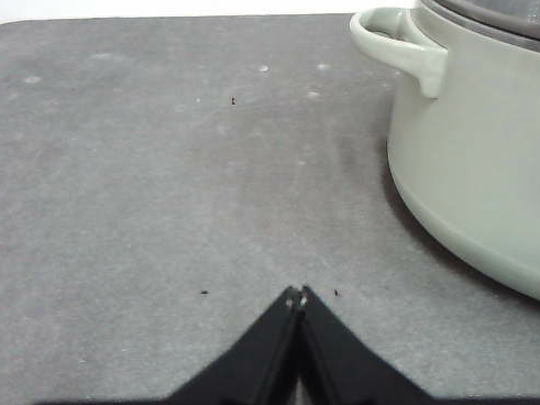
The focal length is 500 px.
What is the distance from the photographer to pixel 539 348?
0.235 meters

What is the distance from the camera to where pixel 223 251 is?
30.2cm

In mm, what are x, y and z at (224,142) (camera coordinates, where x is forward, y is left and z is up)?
(410, 37, 49)

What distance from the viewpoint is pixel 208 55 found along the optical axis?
1.897 feet

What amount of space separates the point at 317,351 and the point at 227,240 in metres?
0.219

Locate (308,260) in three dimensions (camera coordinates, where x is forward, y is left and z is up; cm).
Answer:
(29.2, -2.3, -3.4)

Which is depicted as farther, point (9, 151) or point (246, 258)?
point (9, 151)

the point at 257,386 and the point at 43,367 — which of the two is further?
the point at 43,367

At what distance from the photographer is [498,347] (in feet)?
0.779

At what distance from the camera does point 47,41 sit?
633 millimetres

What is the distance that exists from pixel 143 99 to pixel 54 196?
160mm

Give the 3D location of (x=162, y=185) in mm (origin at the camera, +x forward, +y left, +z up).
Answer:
(362, 77, 12)

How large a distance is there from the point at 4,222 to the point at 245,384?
0.301 metres

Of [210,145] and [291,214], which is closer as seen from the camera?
[291,214]

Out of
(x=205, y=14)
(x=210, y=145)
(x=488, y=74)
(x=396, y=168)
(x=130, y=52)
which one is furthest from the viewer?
(x=205, y=14)

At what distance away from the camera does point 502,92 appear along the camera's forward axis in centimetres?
20.6

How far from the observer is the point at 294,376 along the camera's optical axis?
11.8 centimetres

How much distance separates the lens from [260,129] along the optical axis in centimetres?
42.6

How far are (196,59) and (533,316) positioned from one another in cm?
44.1

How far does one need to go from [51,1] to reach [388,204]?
1.967ft

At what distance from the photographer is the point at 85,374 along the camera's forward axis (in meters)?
0.237

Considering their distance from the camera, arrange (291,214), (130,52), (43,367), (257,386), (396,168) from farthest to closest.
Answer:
(130,52), (291,214), (396,168), (43,367), (257,386)

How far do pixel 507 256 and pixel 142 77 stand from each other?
41.6 cm
